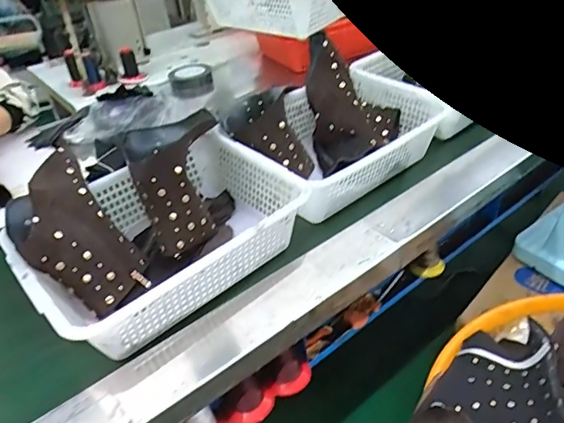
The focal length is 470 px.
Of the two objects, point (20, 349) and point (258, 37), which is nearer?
point (20, 349)

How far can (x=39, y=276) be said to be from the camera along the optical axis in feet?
2.040

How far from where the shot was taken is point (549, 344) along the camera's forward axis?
62.0 cm

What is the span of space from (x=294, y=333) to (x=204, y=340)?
0.389 feet

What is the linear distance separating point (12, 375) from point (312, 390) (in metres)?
0.749

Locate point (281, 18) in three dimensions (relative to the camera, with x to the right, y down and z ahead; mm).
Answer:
(-1, -481, 1160)

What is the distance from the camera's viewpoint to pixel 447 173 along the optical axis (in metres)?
0.862

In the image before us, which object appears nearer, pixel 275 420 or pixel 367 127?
pixel 367 127

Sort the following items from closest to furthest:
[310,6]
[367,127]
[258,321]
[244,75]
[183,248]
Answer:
[258,321], [183,248], [367,127], [310,6], [244,75]

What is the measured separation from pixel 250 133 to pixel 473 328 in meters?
0.504

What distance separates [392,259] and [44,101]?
1822 millimetres

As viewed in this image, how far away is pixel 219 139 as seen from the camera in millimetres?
823

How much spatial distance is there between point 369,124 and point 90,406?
2.328ft

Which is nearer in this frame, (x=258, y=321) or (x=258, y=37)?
(x=258, y=321)

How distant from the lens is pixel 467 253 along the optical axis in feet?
5.056

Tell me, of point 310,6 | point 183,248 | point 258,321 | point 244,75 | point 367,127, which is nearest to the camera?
point 258,321

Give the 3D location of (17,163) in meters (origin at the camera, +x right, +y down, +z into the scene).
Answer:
(-0.562, -0.102, 0.991)

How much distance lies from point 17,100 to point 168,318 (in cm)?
74.6

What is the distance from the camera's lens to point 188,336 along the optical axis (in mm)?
611

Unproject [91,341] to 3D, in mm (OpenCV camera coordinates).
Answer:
(-219, 150, 537)

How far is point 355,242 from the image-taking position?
0.714m

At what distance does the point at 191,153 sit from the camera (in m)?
0.839

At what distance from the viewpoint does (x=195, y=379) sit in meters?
0.558
